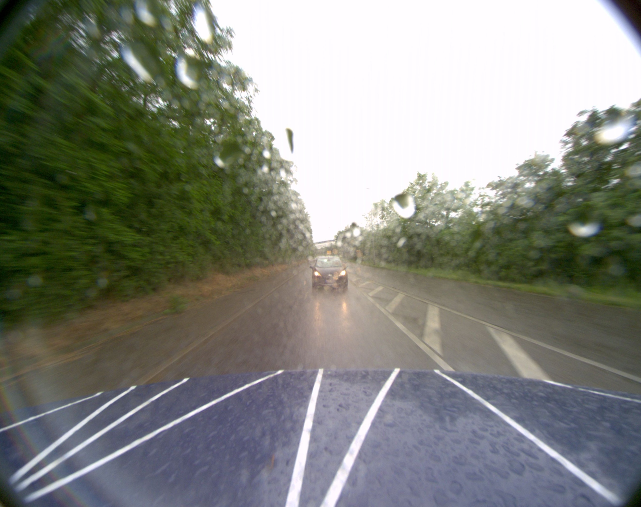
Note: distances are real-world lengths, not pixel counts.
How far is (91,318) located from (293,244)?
35636 millimetres

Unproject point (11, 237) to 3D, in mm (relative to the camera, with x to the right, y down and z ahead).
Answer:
(-5266, -319, 3824)

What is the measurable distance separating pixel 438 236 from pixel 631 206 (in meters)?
13.4

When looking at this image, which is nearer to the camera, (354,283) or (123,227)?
(123,227)

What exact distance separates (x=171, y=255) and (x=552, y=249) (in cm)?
1403

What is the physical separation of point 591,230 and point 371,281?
8953 mm

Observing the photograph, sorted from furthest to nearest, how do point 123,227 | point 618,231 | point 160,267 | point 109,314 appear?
point 618,231, point 160,267, point 123,227, point 109,314

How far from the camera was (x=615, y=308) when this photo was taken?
5.87 metres

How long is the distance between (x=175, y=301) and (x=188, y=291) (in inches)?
66.0

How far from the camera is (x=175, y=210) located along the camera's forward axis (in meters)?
7.62

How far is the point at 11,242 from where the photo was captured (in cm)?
362

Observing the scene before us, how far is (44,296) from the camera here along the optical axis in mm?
4068

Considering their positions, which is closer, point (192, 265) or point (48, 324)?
point (48, 324)

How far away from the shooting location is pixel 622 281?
7834 millimetres

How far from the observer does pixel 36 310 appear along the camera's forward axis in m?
3.98

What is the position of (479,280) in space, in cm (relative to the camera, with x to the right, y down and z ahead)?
(865, 135, 1232)

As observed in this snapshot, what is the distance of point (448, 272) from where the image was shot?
15.3 m

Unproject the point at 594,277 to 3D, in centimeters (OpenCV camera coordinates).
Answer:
(1012, 81, 834)

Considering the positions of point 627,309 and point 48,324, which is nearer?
point 48,324

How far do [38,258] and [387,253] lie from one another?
2850 centimetres

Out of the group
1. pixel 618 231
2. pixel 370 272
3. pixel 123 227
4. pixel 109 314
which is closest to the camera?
pixel 109 314

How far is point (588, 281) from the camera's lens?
802 cm

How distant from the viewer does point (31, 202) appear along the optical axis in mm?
3850
